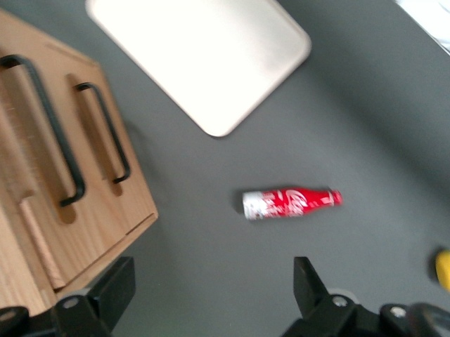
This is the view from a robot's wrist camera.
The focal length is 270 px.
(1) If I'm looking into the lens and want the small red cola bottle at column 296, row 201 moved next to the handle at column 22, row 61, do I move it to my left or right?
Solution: right
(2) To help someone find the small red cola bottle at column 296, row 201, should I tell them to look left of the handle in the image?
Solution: no
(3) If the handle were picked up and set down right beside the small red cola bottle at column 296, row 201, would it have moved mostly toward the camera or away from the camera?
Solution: away from the camera
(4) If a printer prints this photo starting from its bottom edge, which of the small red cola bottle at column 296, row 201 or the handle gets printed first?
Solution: the small red cola bottle
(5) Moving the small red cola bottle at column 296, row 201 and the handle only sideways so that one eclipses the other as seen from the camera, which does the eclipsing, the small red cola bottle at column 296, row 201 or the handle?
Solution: the handle
